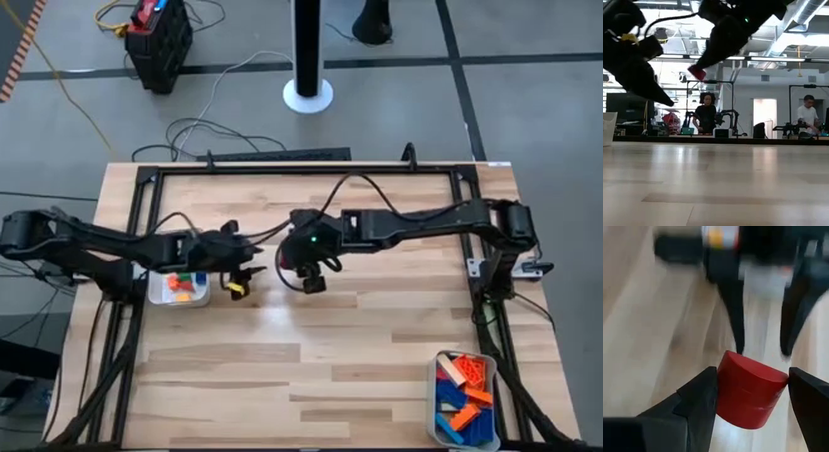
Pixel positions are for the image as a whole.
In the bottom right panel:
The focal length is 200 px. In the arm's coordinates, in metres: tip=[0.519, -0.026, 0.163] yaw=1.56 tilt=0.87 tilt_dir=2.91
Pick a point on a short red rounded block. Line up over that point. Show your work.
Short red rounded block: pixel (749, 390)
Where the gripper would land: (754, 374)
Offset right in the picture ~ -0.006 m
Offset up in the picture ~ -0.011 m
Picture right, in the arm's axes = (cos(yaw), sin(yaw)) = (cos(1.56), sin(1.56)) = (0.011, 1.000)
Picture up, in the arm's axes = (-sin(yaw), cos(yaw)) = (-1.000, 0.011)
Move = offset right * picture right + offset up * picture up = -0.006 * (0.011, 1.000) + (-0.011) * (-1.000, 0.011) = (0.011, -0.006) m
Target = tip + move = (0.519, -0.026) + (0.011, -0.006) = (0.530, -0.032) m
Distance to move = sqrt(0.011**2 + (-0.006)**2) = 0.013 m
Lined up already (within 0.02 m)? 0.013 < 0.02, so yes
